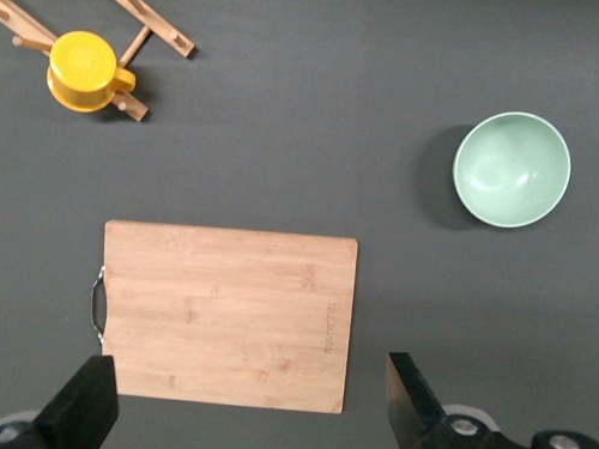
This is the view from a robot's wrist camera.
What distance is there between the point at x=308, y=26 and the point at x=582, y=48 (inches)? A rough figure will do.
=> about 14 inches
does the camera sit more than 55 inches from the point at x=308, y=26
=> no
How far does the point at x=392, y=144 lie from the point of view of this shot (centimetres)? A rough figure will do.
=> about 60 centimetres
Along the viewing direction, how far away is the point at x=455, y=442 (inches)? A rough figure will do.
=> about 4 inches
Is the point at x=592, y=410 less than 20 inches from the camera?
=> no
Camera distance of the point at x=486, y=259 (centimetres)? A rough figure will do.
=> about 62 centimetres
